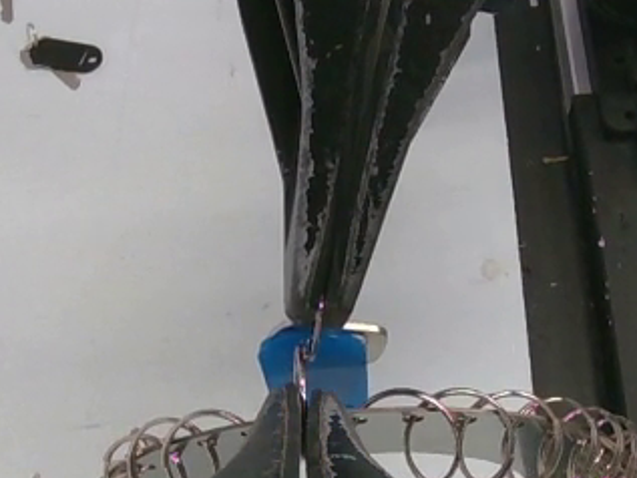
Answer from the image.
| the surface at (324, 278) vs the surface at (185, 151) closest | surface at (324, 278) |
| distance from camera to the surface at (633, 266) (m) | 0.405 |
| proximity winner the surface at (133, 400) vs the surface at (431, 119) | surface at (133, 400) |
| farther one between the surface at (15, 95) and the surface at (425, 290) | surface at (15, 95) |
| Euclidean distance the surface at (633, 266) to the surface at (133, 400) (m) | 0.266 |
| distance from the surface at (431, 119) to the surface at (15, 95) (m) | 0.262 |
